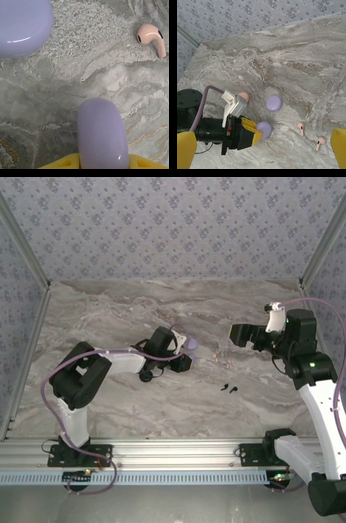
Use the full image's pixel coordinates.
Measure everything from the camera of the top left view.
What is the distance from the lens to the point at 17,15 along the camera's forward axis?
9.7 centimetres

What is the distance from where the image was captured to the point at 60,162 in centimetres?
7.7

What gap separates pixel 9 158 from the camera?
98 mm

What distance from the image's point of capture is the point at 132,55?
14.7 cm

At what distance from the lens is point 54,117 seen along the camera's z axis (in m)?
0.112

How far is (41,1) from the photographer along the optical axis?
10.4 centimetres

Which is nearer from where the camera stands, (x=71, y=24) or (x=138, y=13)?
(x=71, y=24)

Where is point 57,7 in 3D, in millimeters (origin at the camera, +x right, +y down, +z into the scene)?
(-18, -51, 130)

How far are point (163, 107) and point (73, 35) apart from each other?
90 millimetres

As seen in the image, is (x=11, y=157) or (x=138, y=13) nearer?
(x=11, y=157)

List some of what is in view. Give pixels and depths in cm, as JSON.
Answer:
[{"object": "pink earbuds", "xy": [153, 37], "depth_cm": 14.8}]

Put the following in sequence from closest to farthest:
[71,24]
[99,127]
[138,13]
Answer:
[99,127] → [71,24] → [138,13]

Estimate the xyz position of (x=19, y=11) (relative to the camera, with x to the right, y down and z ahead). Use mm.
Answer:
(-32, -36, 98)

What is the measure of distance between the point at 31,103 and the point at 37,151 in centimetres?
2.7

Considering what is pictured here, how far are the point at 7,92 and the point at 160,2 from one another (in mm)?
157

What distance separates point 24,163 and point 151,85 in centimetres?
10.7

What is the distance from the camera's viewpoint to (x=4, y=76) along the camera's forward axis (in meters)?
0.106

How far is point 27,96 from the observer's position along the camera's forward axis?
0.108 m
